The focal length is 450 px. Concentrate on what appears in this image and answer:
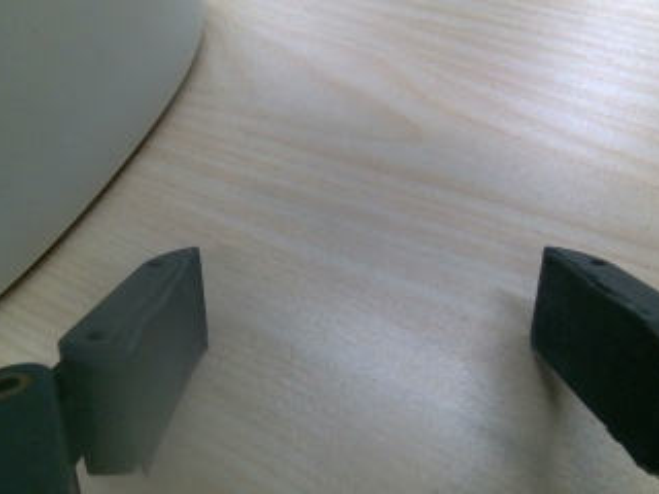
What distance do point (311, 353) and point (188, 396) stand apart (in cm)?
3.3

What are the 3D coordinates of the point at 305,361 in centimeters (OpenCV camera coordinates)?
(-0.6, 2.8, 11.1)

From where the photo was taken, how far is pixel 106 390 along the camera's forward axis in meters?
0.061

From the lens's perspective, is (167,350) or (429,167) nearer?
(167,350)

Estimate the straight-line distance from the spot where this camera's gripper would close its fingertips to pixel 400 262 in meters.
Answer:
0.015

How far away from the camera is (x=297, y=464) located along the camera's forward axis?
0.329 ft

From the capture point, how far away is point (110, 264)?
0.124 meters

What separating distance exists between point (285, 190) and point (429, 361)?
2.48 inches

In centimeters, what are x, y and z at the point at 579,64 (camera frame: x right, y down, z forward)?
(8.7, -6.3, 15.4)

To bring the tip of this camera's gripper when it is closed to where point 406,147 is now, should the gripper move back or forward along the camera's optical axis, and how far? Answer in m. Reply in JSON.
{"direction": "forward", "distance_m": 0.027}

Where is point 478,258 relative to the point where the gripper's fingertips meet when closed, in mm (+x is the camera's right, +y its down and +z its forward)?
(32, -5, 10)

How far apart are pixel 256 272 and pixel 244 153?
0.134ft

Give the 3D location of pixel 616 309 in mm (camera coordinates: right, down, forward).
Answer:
(45, 10, 70)

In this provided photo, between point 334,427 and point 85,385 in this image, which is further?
point 334,427

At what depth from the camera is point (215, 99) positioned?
0.148 m

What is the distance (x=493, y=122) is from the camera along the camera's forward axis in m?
0.143

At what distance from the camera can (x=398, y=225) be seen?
127 millimetres

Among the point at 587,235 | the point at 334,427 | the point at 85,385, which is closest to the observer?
the point at 85,385

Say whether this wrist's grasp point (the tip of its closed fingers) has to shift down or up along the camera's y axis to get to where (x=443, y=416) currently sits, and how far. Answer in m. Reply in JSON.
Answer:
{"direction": "down", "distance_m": 0.031}

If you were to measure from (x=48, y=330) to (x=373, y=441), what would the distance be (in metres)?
0.088

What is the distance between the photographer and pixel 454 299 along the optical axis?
0.117 metres

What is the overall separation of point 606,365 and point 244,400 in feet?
0.249

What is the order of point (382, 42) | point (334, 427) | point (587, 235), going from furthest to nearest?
point (382, 42) → point (587, 235) → point (334, 427)

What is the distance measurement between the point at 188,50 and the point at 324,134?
2.34 inches

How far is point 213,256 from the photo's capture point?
12.3cm

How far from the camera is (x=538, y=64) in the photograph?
0.507 feet
